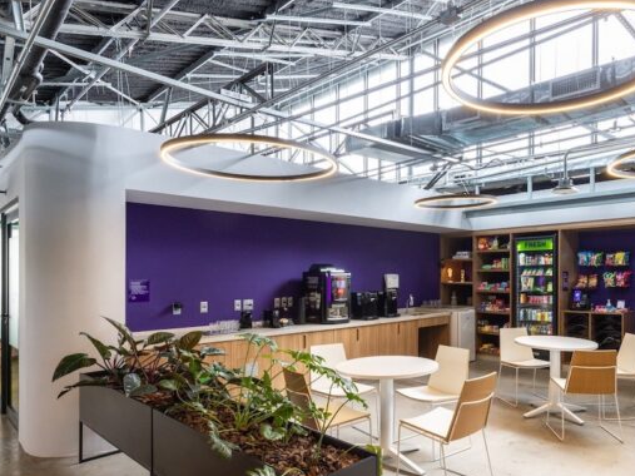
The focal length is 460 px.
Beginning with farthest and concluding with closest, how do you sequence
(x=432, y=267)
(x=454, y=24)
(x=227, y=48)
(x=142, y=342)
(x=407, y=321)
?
(x=432, y=267) > (x=407, y=321) > (x=227, y=48) > (x=142, y=342) > (x=454, y=24)

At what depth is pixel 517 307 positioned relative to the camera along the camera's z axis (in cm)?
804

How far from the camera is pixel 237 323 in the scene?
627cm

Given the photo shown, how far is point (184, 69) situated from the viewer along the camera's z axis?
20.4ft

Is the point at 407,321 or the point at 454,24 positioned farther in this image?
the point at 407,321

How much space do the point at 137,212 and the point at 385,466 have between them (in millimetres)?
4131

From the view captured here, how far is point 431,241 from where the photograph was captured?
932 centimetres

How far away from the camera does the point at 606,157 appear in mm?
6750

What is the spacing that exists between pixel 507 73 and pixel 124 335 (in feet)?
17.8

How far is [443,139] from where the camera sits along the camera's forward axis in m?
5.35

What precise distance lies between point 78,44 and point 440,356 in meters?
5.23

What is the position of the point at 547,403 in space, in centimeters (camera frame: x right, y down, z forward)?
(269, 194, 497)

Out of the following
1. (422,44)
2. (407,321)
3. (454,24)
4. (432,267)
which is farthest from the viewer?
(432,267)

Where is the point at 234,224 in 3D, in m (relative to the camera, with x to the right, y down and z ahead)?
(-1.13, -0.16, 6.70)

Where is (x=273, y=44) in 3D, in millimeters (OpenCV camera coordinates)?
(-415, -1955, 4973)

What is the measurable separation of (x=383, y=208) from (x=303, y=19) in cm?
346

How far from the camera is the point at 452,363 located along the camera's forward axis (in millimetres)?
4440

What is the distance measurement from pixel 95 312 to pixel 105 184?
1244 mm

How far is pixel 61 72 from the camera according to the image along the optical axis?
6450 millimetres

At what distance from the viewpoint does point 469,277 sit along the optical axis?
363 inches

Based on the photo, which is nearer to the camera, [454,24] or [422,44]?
[454,24]

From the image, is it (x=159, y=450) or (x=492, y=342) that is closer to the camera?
(x=159, y=450)

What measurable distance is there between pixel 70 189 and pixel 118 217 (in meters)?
0.46
